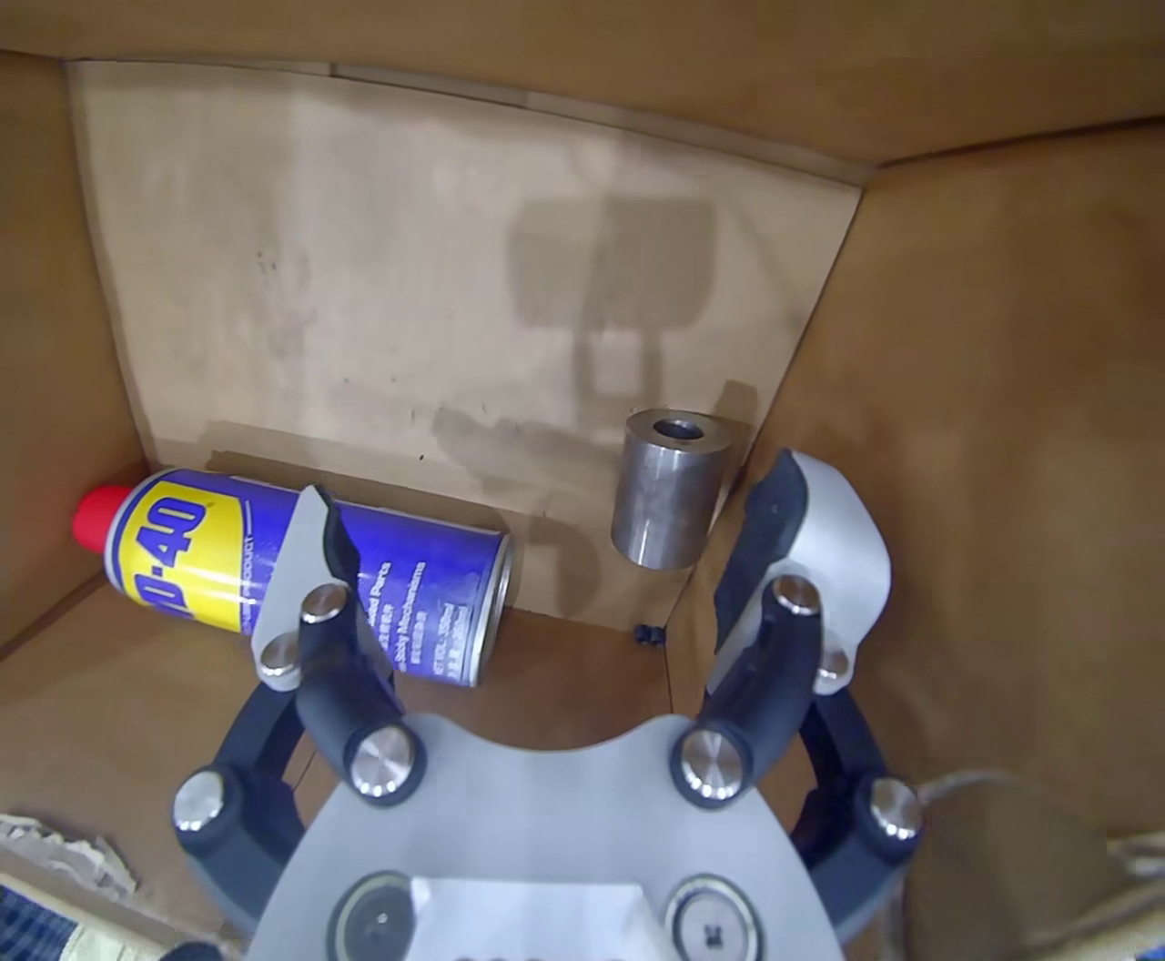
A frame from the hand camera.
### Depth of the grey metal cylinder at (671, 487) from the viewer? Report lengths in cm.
Its depth is about 15.1 centimetres.

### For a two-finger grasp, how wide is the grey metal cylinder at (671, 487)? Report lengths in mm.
I'd put it at 36 millimetres.

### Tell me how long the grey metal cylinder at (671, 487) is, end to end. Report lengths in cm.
That's around 6.1 centimetres.

